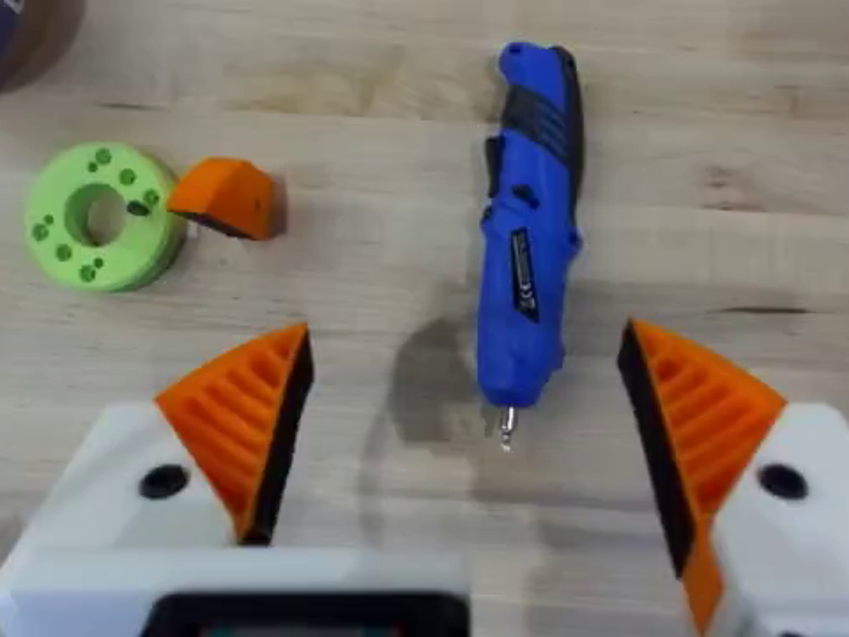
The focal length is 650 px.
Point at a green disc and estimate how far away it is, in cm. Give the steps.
Pixel: (99, 214)
Edge pixels: (105, 142), (105, 291)
Span in the image = 291 - 142 = 149 px
Physical span ≈ 8.8 cm
Distance = focal length × physical span / span in the image = 650 × 8.8 / 149 = 38.4 cm
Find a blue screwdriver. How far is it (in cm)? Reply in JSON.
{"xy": [522, 248], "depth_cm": 34.7}
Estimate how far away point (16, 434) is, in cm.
39.3
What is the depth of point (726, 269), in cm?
38.4
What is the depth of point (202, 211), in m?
0.307
